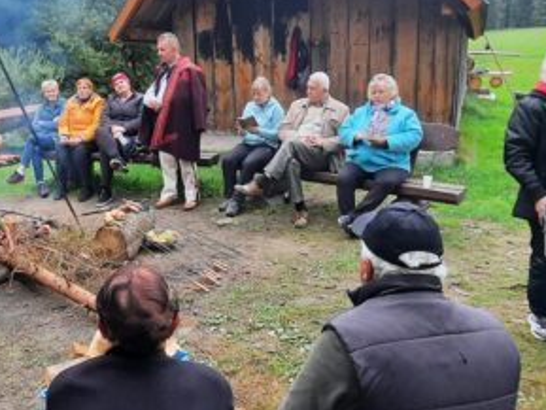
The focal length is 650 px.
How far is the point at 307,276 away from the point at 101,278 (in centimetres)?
160

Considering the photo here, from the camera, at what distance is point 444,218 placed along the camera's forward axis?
6685 mm

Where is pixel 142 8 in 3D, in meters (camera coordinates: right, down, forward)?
(-1.84, -2.75, 8.81)

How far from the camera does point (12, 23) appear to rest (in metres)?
14.7

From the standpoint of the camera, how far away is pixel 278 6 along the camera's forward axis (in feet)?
29.3

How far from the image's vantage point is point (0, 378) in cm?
356

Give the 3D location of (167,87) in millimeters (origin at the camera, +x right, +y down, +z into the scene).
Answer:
(-1178, -1283, 6947)

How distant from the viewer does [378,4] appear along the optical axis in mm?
8380

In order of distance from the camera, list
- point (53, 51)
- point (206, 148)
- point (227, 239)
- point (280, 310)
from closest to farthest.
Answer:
point (280, 310) → point (227, 239) → point (206, 148) → point (53, 51)

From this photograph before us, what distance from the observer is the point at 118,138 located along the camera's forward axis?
743 centimetres

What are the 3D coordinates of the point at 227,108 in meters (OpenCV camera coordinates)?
(-0.71, -1.43, 9.54)

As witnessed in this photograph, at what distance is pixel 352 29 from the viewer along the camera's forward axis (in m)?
8.58

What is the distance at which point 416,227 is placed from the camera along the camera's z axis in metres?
1.87

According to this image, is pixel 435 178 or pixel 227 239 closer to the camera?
pixel 227 239

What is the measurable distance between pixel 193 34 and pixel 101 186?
3077 millimetres

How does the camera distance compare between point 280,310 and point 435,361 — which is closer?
point 435,361

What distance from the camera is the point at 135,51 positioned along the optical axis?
1385 cm

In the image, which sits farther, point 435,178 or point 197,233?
point 435,178

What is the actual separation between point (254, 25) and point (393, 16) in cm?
195

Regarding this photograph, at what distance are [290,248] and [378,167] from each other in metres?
1.16

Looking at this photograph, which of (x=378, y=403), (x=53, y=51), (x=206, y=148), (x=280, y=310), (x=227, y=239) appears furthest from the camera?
(x=53, y=51)

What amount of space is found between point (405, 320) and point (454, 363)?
0.15m

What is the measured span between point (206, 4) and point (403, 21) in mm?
2825
